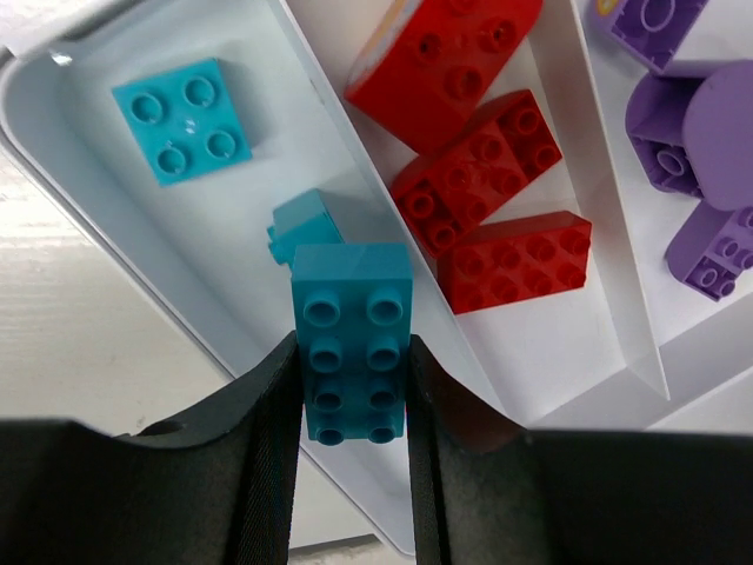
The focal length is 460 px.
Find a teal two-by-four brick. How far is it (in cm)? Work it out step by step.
Position in the image: (353, 294)
Endpoints: (298, 344), (408, 344)
Size in the image = 408 - 298 = 110 px
Actual size ≈ 3.1 cm
Depth = focal length · actual size / size in the image = 460 · 3.1 / 110 = 13.0 cm
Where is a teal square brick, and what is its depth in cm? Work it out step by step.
Position in the image: (182, 118)
Endpoints: (136, 140), (232, 105)
Size in the image = √((232 - 136)² + (140 - 105)²) = 102 px
Actual size ≈ 3.1 cm
Depth = focal length · actual size / size in the image = 460 · 3.1 / 102 = 14.0 cm
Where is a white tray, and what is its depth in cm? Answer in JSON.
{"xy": [71, 165], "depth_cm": 13.3}
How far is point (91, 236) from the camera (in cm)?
13.2
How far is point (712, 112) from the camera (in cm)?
16.3
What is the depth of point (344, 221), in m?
0.18
